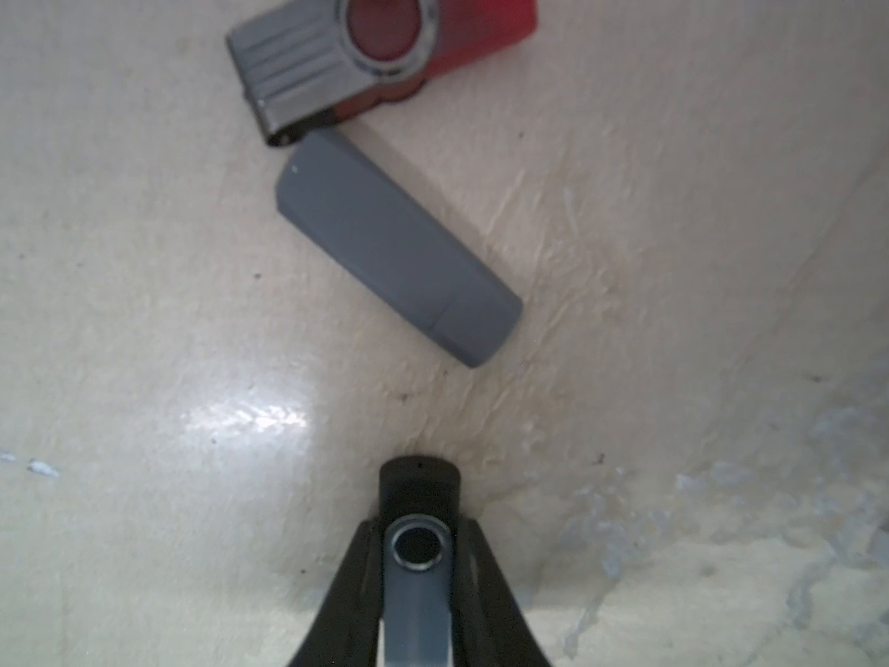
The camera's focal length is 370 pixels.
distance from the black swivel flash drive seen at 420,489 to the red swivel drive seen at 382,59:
3 in.
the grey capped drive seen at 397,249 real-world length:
2 in.
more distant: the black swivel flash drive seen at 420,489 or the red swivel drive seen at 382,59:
The black swivel flash drive.
